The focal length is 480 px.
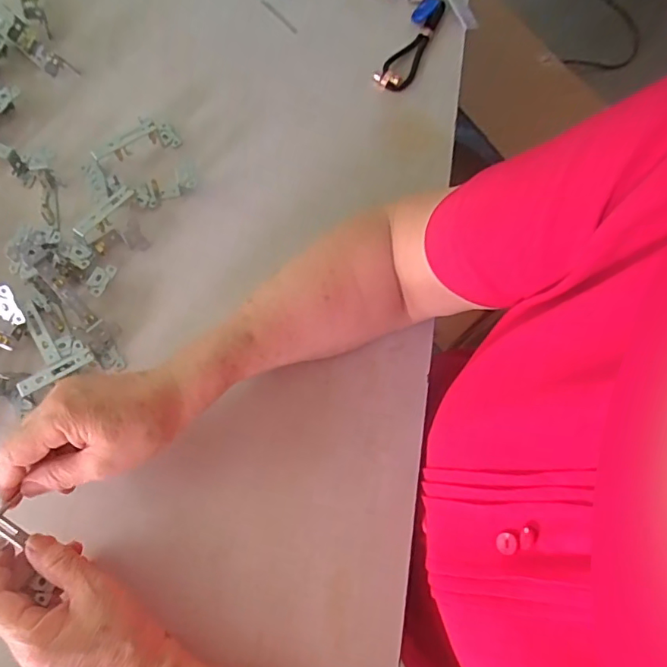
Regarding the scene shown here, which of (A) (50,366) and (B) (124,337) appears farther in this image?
(B) (124,337)

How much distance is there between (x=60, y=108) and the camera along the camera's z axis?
52.2 cm

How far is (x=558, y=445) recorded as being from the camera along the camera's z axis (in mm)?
252

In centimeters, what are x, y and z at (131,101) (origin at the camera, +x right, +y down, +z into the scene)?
(-21.9, -24.2, 52.9)

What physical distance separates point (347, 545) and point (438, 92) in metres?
0.482

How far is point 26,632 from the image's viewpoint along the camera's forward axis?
0.820ft

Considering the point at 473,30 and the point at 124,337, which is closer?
the point at 124,337

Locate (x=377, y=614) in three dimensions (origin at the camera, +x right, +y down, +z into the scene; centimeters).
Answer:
(3.4, 22.2, 35.3)

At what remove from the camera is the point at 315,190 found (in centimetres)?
51.5

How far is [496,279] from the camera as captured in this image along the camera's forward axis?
0.327 m

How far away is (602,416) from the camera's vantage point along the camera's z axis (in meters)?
0.237

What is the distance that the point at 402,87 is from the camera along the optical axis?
57.1 cm

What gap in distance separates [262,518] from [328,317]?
0.174 metres

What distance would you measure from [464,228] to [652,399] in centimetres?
15.9

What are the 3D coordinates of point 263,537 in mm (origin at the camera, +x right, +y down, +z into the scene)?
(-58, 170, 369)

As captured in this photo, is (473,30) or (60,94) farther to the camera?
(473,30)

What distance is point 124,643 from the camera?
0.267 m

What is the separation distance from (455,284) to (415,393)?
0.386 ft

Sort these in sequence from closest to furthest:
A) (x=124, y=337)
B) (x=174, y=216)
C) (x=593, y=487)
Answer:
(x=593, y=487) < (x=124, y=337) < (x=174, y=216)

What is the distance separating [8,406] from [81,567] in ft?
0.607

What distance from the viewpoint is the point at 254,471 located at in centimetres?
39.4

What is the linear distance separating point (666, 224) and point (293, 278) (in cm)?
22.5

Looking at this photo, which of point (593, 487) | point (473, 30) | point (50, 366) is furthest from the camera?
point (473, 30)
